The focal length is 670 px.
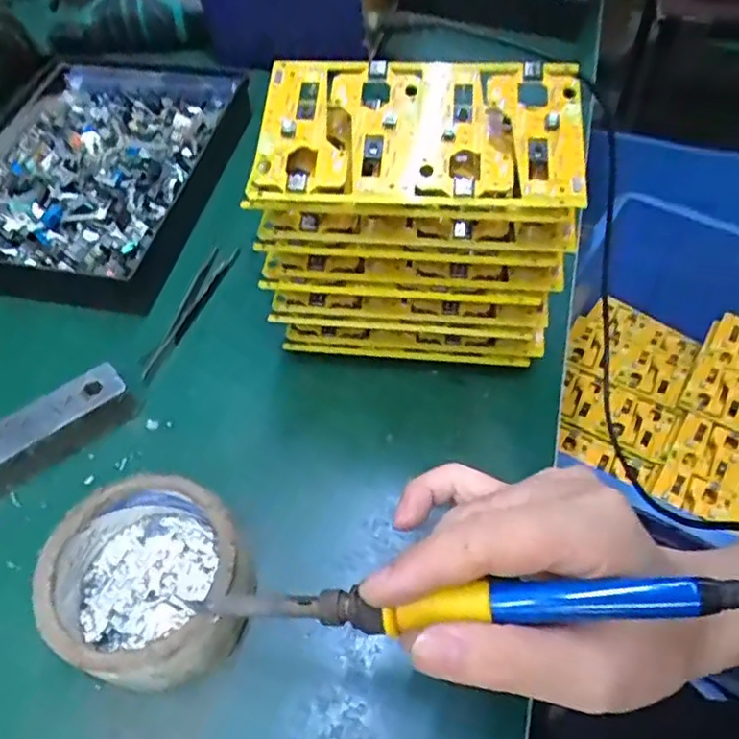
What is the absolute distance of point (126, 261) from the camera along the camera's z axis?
434mm

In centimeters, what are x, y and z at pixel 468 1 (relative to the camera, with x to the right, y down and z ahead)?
(9.5, -35.1, 63.6)

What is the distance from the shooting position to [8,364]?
418 millimetres

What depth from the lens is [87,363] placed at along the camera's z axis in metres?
0.41

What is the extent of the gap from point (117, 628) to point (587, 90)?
564mm

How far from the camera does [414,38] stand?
0.60 m

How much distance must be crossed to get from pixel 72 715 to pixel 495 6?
627 mm

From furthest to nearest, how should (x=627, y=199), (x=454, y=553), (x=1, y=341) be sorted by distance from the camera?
1. (x=627, y=199)
2. (x=1, y=341)
3. (x=454, y=553)

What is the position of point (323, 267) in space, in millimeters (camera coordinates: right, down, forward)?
(-23, -51, 333)

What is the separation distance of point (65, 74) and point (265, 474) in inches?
15.18

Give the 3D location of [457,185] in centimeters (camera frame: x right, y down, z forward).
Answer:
(3.7, -7.8, 28.1)

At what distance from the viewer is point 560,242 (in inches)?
11.76

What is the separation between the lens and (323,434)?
1.239 ft

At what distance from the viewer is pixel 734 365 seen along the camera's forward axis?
761 millimetres

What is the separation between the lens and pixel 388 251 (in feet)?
1.01

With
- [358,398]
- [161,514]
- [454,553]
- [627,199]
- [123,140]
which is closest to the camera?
[454,553]

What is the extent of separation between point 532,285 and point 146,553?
22.7 centimetres

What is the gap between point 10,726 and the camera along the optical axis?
29.0 cm

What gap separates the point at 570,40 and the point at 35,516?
664 mm

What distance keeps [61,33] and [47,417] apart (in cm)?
40.7

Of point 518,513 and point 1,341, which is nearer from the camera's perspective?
point 518,513

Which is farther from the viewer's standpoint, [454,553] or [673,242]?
[673,242]

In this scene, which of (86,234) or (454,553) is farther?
(86,234)
